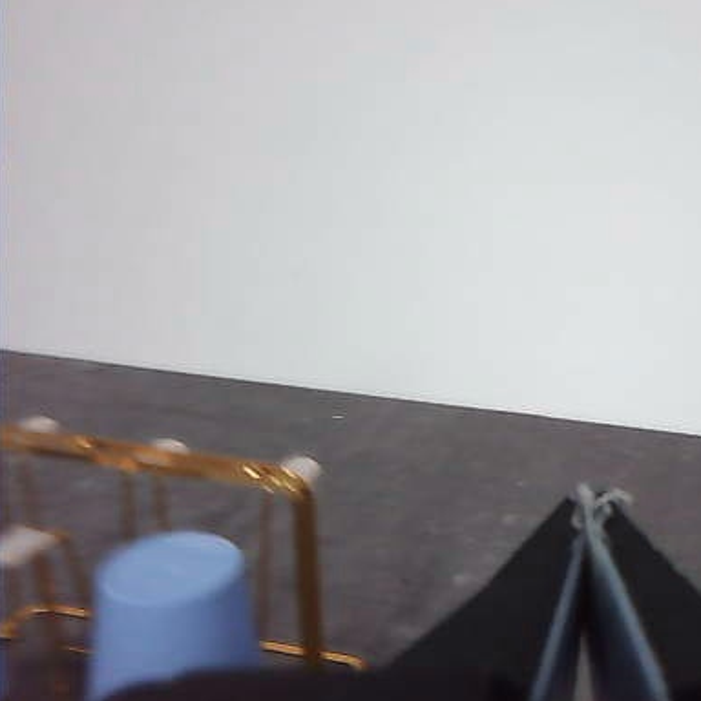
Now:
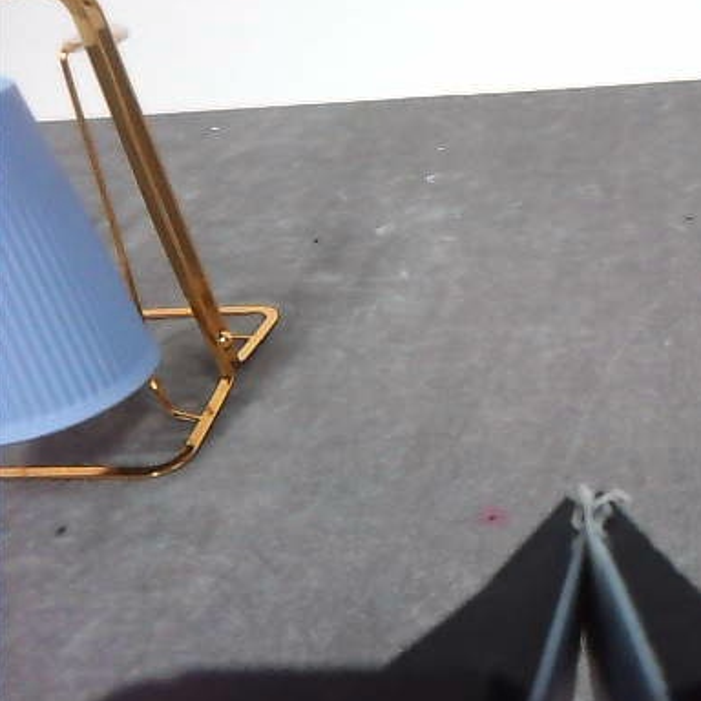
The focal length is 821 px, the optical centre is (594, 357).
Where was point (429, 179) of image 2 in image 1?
[507, 521]
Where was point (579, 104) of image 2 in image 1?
[643, 452]
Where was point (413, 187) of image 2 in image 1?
[492, 528]
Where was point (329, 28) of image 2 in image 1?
[449, 348]
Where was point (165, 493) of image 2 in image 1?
out of view
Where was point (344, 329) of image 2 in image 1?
hidden
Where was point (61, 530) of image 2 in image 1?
out of view
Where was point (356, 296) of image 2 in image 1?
hidden
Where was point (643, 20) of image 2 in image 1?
out of view
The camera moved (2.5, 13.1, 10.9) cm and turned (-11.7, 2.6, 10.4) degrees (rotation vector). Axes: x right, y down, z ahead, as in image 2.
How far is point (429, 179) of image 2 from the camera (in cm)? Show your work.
Match in image 1: (507, 521)
Lens distortion: small
With the camera's turn undone = (507, 521) rotated by (11.7, -2.6, -10.4) degrees = (487, 369)
Shift in y = 369 - 179 = 190 px
Pixels from centre = 369 - 357 = 12 px
Depth = (focal length · move down - pixels from centre · move ahead) / shift = (821 · 13.1 - 12 · 10.9) / 190 = (10755.1 - 130.8) / 190 = 10624.3 / 190 = 55.9 cm
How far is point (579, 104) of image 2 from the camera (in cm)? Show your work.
Match in image 1: (643, 452)
Lens distortion: small
With the camera's turn undone = (643, 452) rotated by (11.7, -2.6, -10.4) degrees = (607, 278)
Shift in y = 278 - 104 = 174 px
Pixels from centre = 278 - 357 = -79 px
Depth = (focal length · move down - pixels from centre · move ahead) / shift = (821 · 13.1 - (-79) · 10.9) / 174 = (10755.1 - (-861.1)) / 174 = 11616.2 / 174 = 66.8 cm
